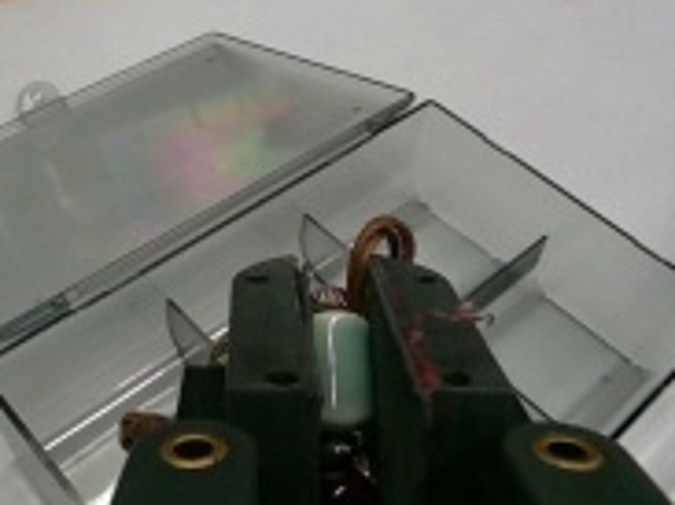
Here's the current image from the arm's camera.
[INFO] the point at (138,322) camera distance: 9.5 in.
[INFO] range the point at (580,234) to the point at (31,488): 7.5 in.
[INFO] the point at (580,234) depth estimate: 10.8 in.
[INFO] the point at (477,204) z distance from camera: 11.8 in.
